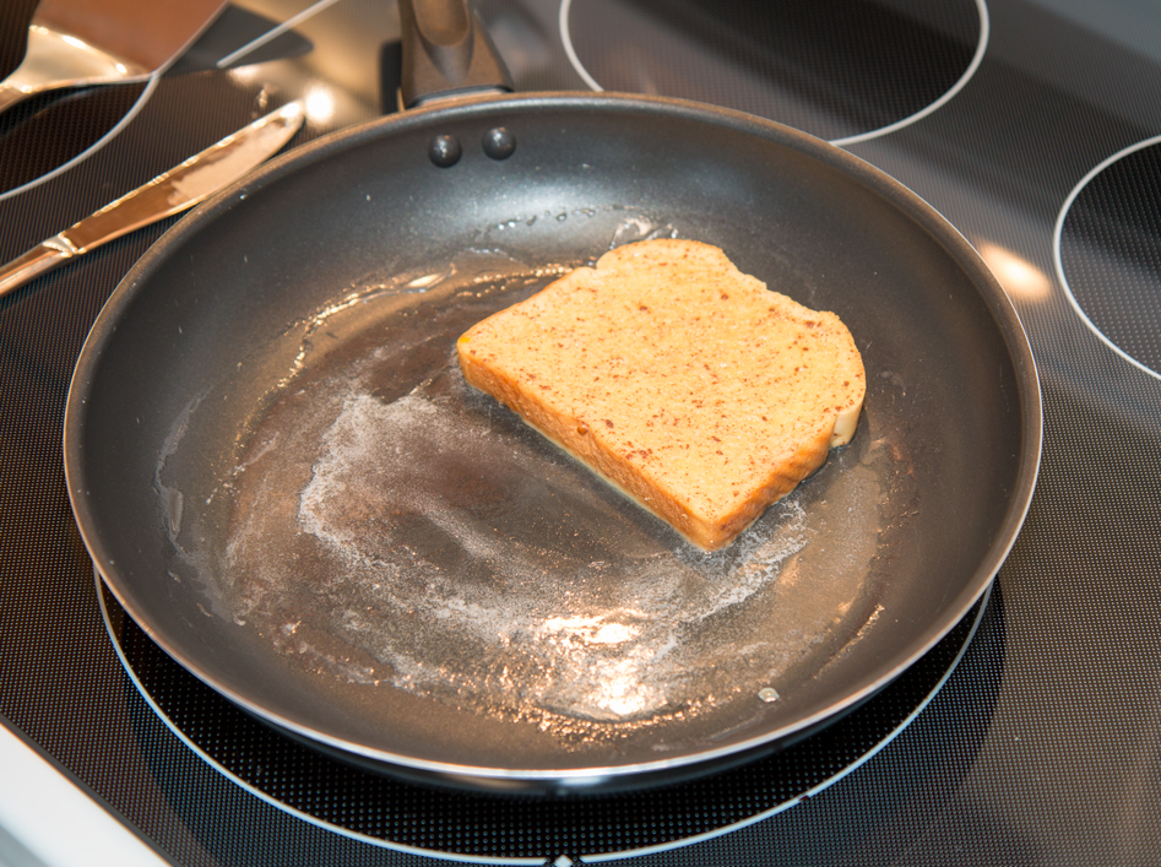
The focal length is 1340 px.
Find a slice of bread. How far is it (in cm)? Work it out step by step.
Pixel: (674, 383)
Endpoints: (472, 328), (855, 427)
Size in pixels = √((855 - 472)² + (427 - 328)²) = 396 px
True size ≈ 12.5 cm
Depth = focal length × true size / size in pixels = 1340 × 12.5 / 396 = 42.3 cm
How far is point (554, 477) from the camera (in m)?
0.42
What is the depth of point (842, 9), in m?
0.53
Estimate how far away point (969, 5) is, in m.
0.52
